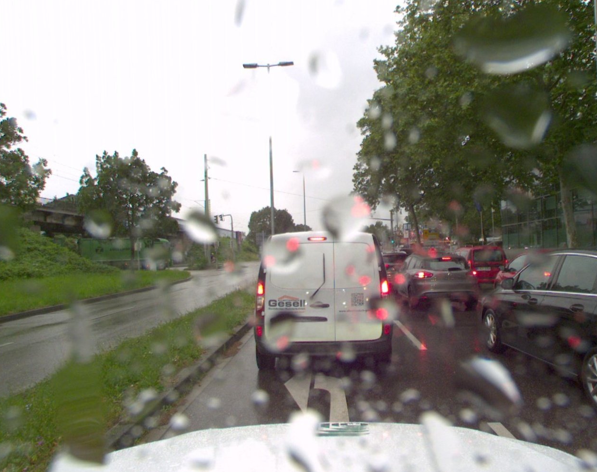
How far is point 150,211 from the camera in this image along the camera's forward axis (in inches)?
1239

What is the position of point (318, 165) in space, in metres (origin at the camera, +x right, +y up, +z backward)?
(0.26, 0.83, -5.54)

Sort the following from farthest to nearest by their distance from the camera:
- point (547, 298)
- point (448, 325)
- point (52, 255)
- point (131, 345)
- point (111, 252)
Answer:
point (111, 252)
point (52, 255)
point (448, 325)
point (131, 345)
point (547, 298)

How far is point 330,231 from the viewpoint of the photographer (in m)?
5.70

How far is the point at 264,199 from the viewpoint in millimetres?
5816

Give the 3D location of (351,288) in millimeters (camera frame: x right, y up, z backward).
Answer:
(664, -627, -5563)

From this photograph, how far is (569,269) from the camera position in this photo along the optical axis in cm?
479

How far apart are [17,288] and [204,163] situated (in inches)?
1337

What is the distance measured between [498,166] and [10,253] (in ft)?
94.3

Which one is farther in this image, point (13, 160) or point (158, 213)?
point (158, 213)

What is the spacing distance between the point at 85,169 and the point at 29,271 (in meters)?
9.27

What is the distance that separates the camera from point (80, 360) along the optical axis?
6610mm

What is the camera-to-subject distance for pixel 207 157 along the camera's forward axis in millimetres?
54263

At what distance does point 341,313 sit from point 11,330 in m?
13.5

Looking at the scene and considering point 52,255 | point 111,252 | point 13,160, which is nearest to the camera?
point 13,160

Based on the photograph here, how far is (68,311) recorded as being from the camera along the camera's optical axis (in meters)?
18.1

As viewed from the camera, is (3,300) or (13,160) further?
(13,160)

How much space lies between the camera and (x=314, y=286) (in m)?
5.58

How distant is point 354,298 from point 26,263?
28535 millimetres

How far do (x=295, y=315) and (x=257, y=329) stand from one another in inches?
18.7

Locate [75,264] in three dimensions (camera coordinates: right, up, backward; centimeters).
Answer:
(-1514, -197, -3258)

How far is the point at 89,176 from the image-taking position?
3253 cm

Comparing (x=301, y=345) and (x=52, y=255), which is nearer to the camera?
(x=301, y=345)
